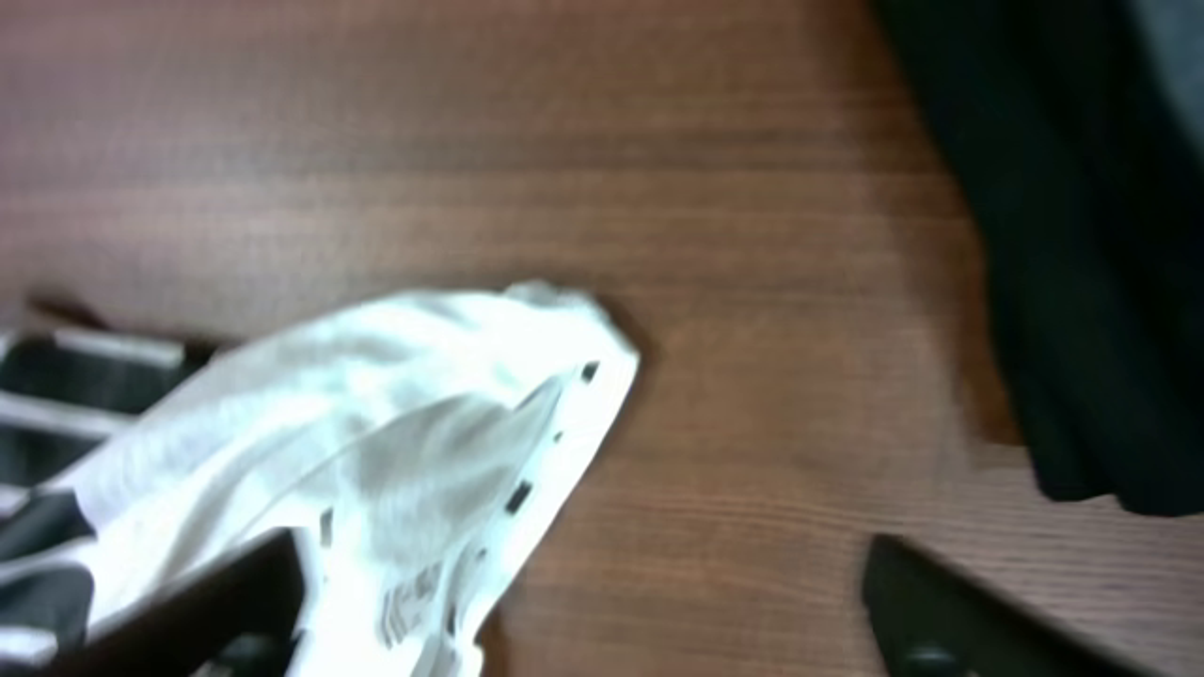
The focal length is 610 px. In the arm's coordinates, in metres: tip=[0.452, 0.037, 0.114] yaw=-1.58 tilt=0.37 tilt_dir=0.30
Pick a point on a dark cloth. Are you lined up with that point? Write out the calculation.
Dark cloth: at (1043, 83)
Spot straight below the gripper: (637, 410)
Gap right in the picture ~ 0.109 m
Gap up in the picture ~ 0.097 m
Picture right, in the arm's axes = (cos(yaw), sin(yaw)) = (cos(-1.58), sin(-1.58)) = (-0.009, -1.000)
Picture up, in the arm's axes = (-sin(yaw), cos(yaw)) = (1.000, -0.009)
Move = gap right * picture right + gap up * picture up = 0.109 * (-0.009, -1.000) + 0.097 * (1.000, -0.009) = (0.096, -0.110) m
Target = tip + move = (0.452, 0.037) + (0.096, -0.110) = (0.548, -0.073) m
Distance to move = sqrt(0.096**2 + (-0.110)**2) = 0.146 m
Lined up (within 0.02 m)? 0.146 >= 0.02, so no
